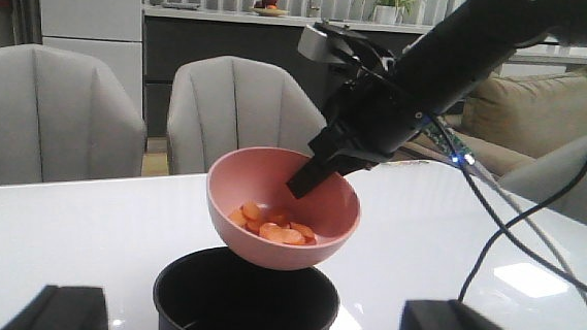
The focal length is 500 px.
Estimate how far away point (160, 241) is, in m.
0.728
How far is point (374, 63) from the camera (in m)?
0.409
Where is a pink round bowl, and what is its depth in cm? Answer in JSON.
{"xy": [255, 173], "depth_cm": 47.4}
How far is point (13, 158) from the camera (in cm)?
128.6
